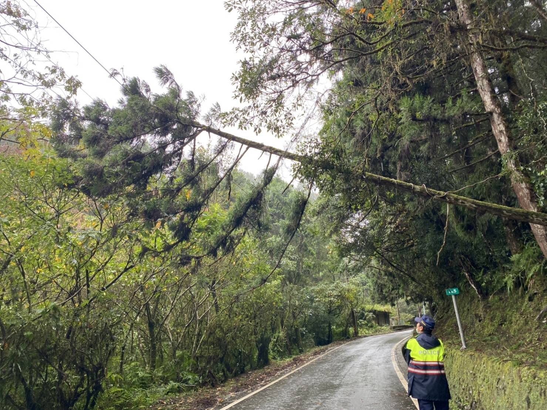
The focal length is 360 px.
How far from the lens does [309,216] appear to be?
44.8 ft

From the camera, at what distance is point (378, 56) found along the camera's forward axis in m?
6.61

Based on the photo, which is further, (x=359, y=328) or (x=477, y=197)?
(x=359, y=328)

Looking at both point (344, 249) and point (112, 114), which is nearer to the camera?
point (112, 114)

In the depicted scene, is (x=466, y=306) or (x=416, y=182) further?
(x=466, y=306)

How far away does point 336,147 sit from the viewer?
6438mm

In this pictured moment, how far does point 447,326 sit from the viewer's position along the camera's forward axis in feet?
37.9

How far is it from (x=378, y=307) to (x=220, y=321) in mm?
42588

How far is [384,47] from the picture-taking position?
6071 millimetres

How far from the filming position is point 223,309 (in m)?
12.6

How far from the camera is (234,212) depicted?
777 cm

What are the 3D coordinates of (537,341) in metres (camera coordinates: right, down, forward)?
(4.42, 2.29, 6.05)

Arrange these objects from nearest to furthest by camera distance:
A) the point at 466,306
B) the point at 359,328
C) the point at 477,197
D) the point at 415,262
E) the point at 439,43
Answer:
the point at 439,43 < the point at 477,197 < the point at 466,306 < the point at 415,262 < the point at 359,328

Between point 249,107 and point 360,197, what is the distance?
9.25 ft

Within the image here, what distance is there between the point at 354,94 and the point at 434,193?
307 centimetres

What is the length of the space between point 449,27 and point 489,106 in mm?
1587

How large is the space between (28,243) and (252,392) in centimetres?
684

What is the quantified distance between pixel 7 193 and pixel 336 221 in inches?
327

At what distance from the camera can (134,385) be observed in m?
9.53

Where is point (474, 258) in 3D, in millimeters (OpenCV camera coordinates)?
(5760, 1530, 10323)

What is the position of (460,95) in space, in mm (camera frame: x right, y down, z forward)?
(4120, -2424, 7971)

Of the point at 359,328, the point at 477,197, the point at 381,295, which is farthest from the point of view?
the point at 359,328

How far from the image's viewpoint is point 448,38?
5877 millimetres
